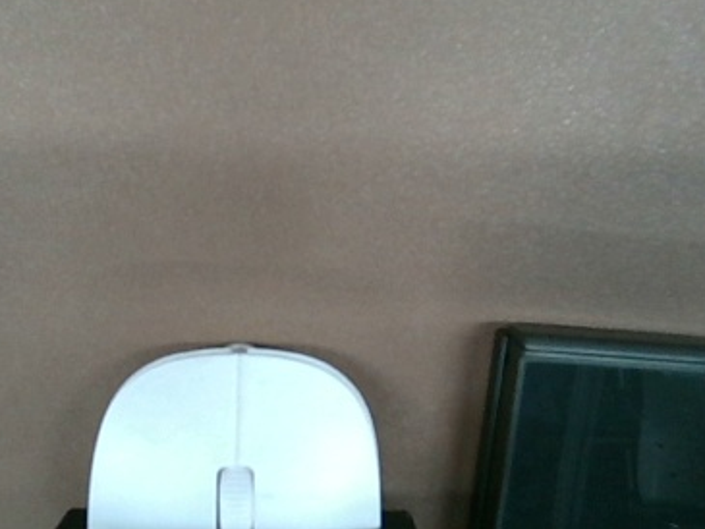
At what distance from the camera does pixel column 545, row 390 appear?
14.4cm.
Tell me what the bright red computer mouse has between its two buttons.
The mouse is white, not red, and it has a scroll wheel between its buttons.
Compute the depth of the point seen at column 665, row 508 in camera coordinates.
15.1cm.
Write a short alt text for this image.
White mouse beside a dark framed object
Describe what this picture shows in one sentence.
A white computer mouse with a scroll wheel sits on a plain brownish-grey surface, with part of a dark, glassy, black-framed object to its right.
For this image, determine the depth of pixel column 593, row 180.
15.2cm.
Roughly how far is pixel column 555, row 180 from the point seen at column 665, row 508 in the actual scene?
6.8cm.
